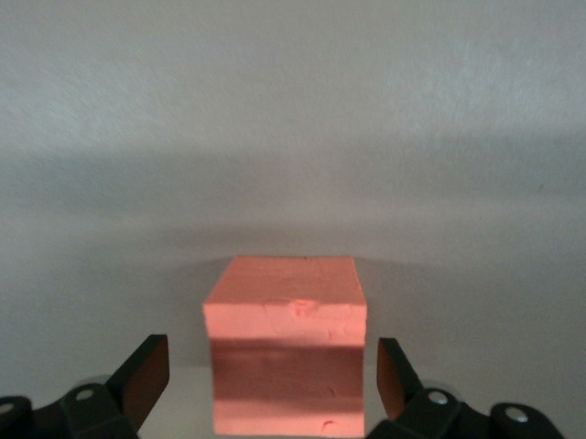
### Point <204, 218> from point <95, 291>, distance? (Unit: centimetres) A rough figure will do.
My estimate is 8 cm.

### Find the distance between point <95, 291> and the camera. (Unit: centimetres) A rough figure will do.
19 cm, roughly.

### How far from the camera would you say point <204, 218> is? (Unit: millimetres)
Around 180 mm.

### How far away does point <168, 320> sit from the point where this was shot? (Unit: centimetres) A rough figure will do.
The depth is 19 cm.

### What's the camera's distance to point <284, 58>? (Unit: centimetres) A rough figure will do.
16 cm or so.

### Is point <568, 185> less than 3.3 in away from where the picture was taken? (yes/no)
No

